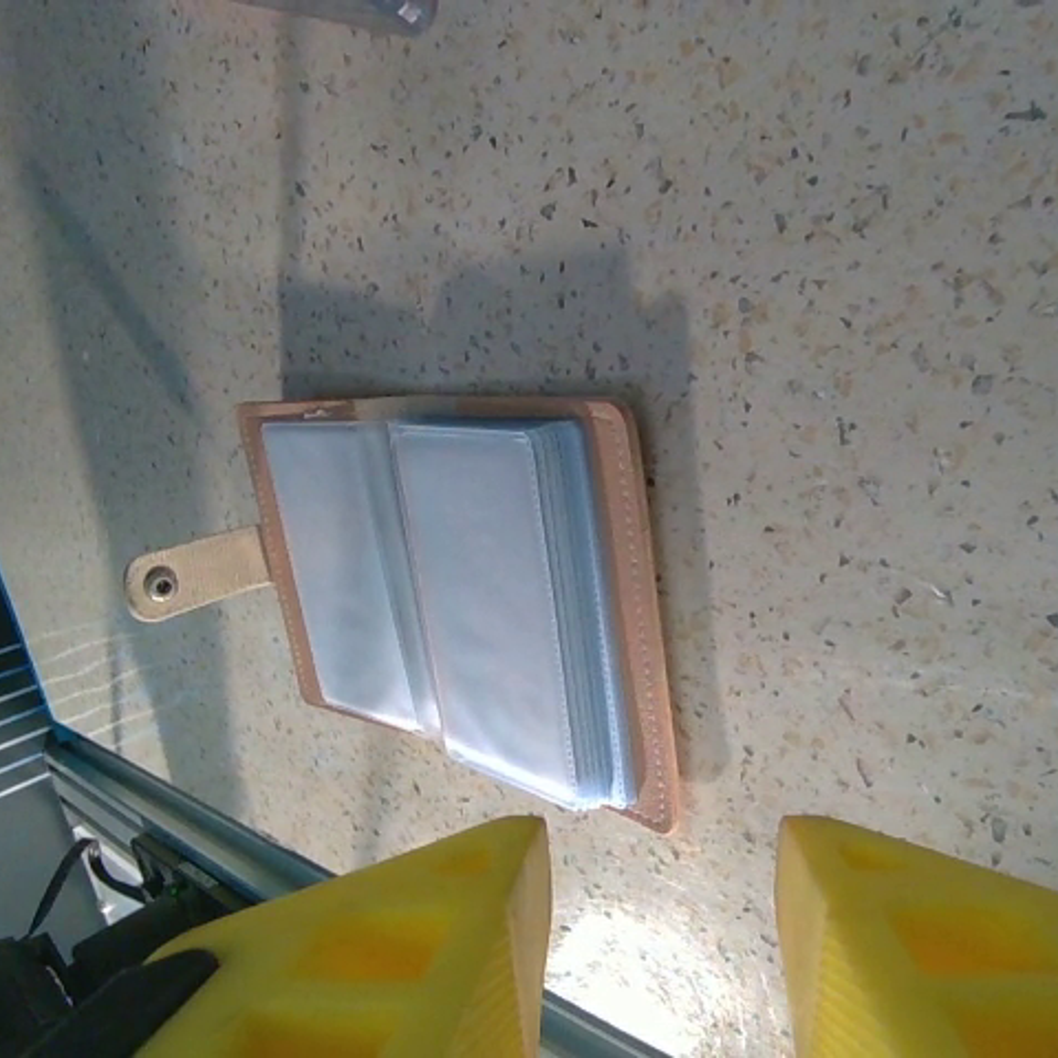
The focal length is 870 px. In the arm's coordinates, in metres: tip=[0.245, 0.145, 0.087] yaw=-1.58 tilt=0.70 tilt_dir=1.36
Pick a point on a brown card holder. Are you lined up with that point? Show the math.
Brown card holder: at (228, 563)
Spot straight below the gripper: (947, 617)
Gap right in the image ≈ -0.228 m
Gap up in the image ≈ -0.035 m, ignoring height (the point only appears above the landing spot because of the viewpoint)
Image right, in the arm's axes = (cos(yaw), sin(yaw)) = (cos(-1.58), sin(-1.58)) = (-0.009, -1.000)
Image up, in the arm's axes = (-sin(yaw), cos(yaw)) = (1.000, -0.009)
Move = gap right × image right + gap up × image up = -0.228 × (-0.009, -1.000) + (-0.035) × (1.000, -0.009) = (-0.033, 0.228) m
Goal = tip + move = (0.245, 0.145) + (-0.033, 0.228) = (0.212, 0.373) m
Length of the move = √((-0.033)² + 0.228²) = 0.230 m
Lined up (within 0.02 m)? 0.230 ≥ 0.02, so no
